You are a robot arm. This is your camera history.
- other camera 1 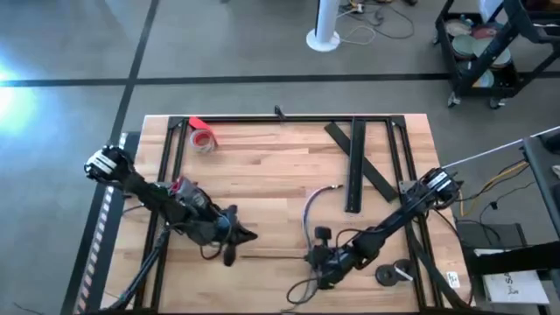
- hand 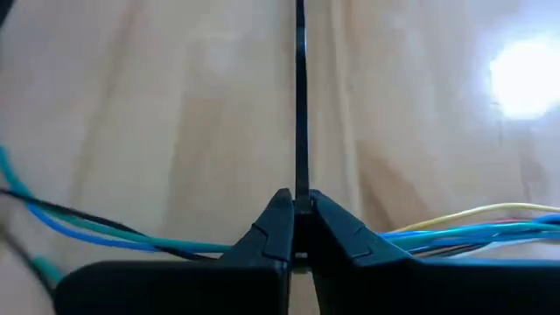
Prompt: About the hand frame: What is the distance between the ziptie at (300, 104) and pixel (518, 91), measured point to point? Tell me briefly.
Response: Roughly 14.0cm.

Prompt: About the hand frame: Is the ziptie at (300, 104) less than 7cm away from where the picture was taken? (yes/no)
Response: no

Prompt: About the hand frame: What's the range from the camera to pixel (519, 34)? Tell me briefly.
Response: The depth is 19.6cm.

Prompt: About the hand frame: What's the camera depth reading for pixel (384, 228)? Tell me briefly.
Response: About 13.0cm.

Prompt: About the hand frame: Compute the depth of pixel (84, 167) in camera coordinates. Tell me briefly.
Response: About 12.6cm from the camera.

